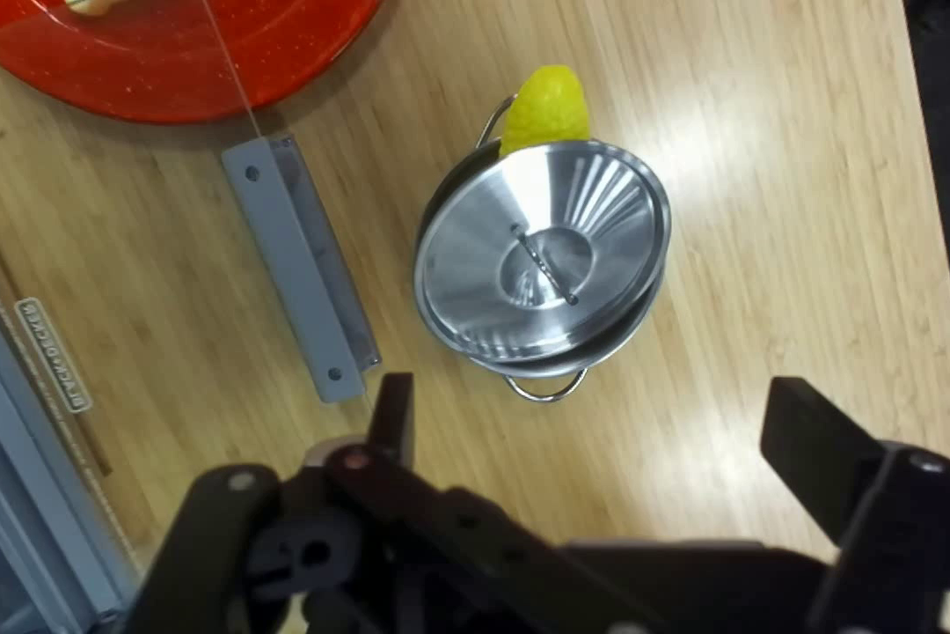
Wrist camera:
**Question:** how wide would u say the lid at [474, 299] is
a: 56 mm
b: 261 mm
c: 26 mm
d: 121 mm
**Answer:** d

**Question:** Looking at this photo, what's the depth of the pot at [550, 370]?
a: 325 mm
b: 41 mm
c: 81 mm
d: 163 mm
**Answer:** a

**Question:** Between the pot at [550, 370] and the lid at [474, 299], what's the distance?
a: 58 mm
b: 41 mm
c: 119 mm
d: 83 mm
**Answer:** a

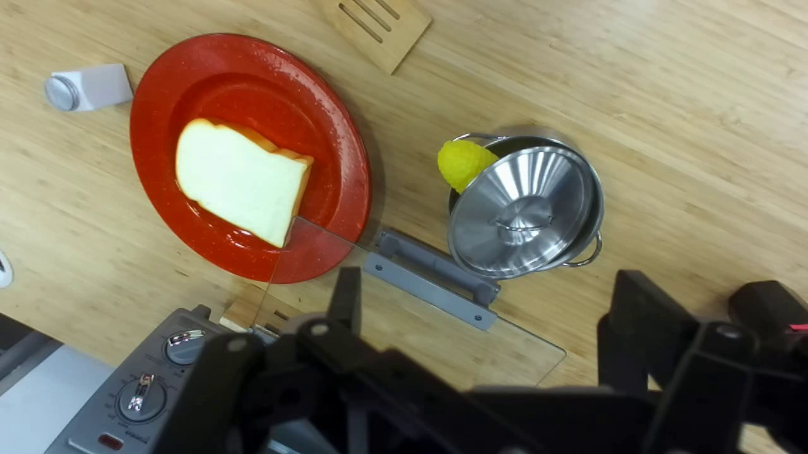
**Question:** Looking at this photo, what's the depth of the lid at [486, 229]?
a: 48 mm
b: 359 mm
c: 184 mm
d: 94 mm
**Answer:** b

**Question:** Between the lid at [486, 229] and the pot at [597, 195], what's the distance?
a: 91 mm
b: 56 mm
**Answer:** a

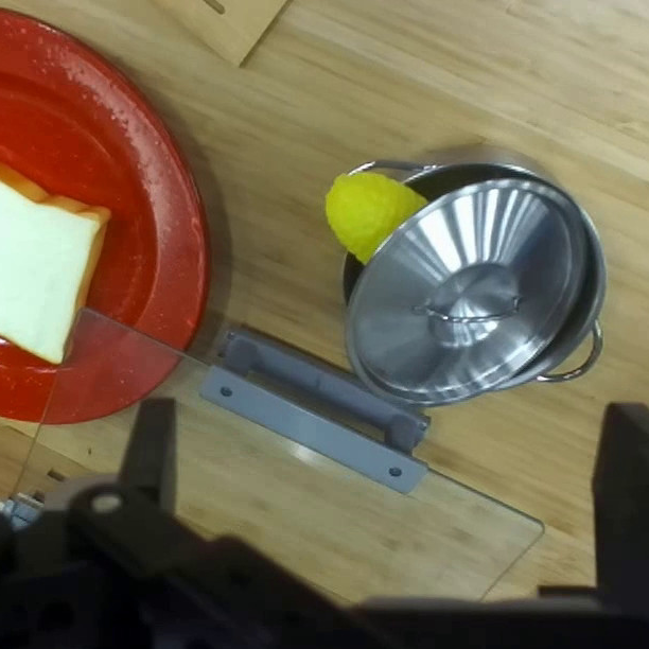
**Question:** Looking at this photo, what's the depth of the yellow lemon at [371, 213]?
a: 127 mm
b: 79 mm
c: 328 mm
d: 204 mm
**Answer:** c

**Question:** Between the handle at [312, 430] and the red plate at [164, 215], what's the distance?
a: 73 mm
b: 145 mm
**Answer:** b

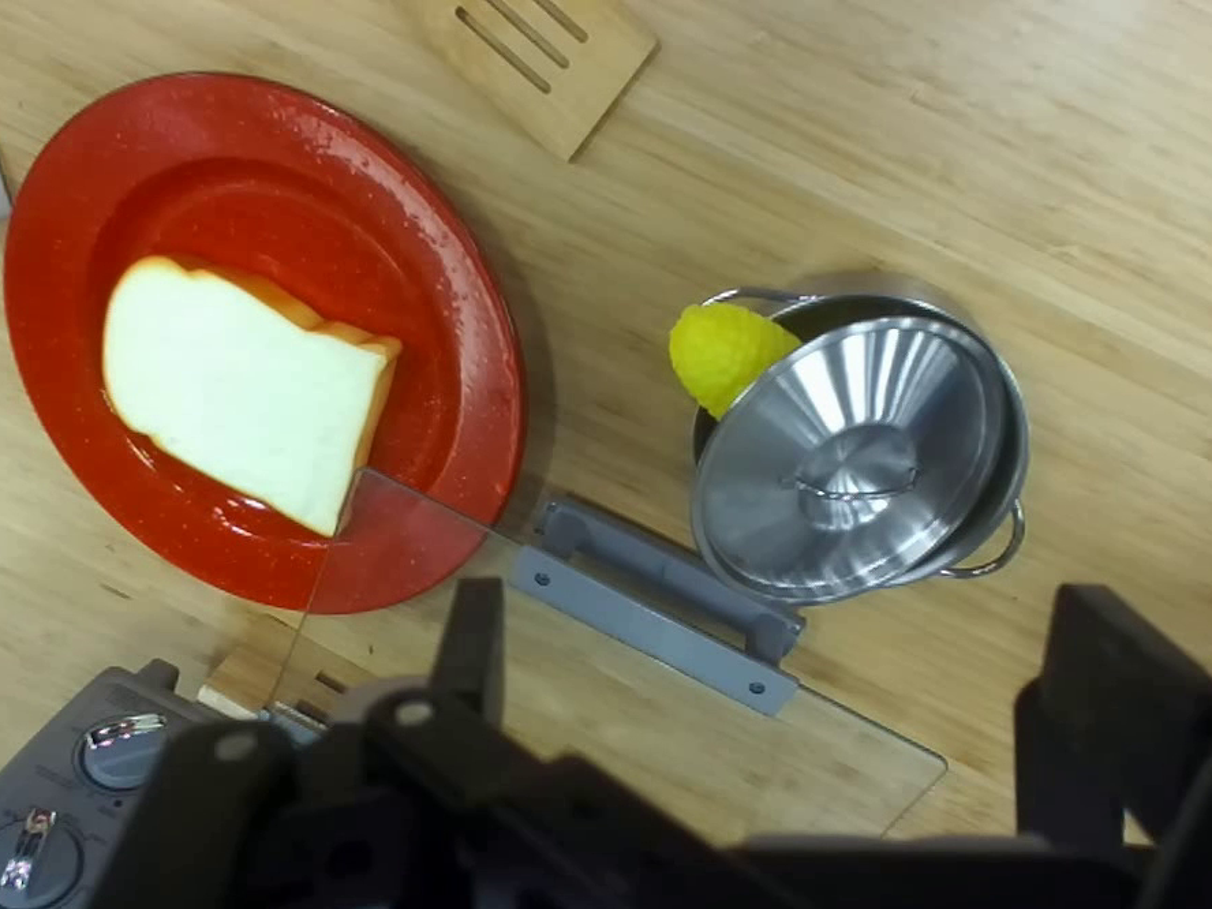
**Question:** Looking at this photo, what's the depth of the red plate at [462, 341]?
a: 1685 mm
b: 857 mm
c: 3310 mm
d: 436 mm
**Answer:** d

**Question:** Between the door handle at [653, 613] and the red plate at [462, 341], what's the distance?
a: 238 mm
b: 53 mm
c: 144 mm
d: 87 mm
**Answer:** c

